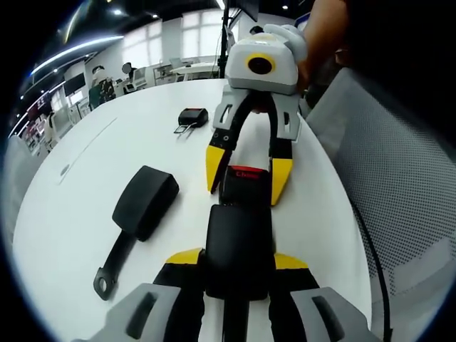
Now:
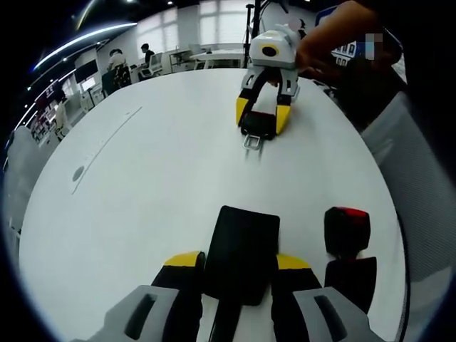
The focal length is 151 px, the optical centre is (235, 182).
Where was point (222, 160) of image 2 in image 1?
[156, 146]
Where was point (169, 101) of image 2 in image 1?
[136, 111]
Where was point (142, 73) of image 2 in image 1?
[126, 87]
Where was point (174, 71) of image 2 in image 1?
[157, 84]
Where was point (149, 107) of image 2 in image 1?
[121, 116]
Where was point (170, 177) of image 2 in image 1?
[121, 160]
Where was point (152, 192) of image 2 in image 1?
[109, 170]
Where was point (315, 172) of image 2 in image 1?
hidden
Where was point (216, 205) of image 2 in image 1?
hidden
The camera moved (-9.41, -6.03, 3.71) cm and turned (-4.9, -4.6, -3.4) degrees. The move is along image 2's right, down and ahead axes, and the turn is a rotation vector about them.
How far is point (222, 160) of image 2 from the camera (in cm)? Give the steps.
Match in image 1: (156, 146)
Lens distortion: too large to triangulate
Depth by eye ~ 19.3 cm
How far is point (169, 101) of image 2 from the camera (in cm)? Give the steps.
Match in image 1: (136, 111)
Lens distortion: too large to triangulate
Depth by eye ~ 32.8 cm
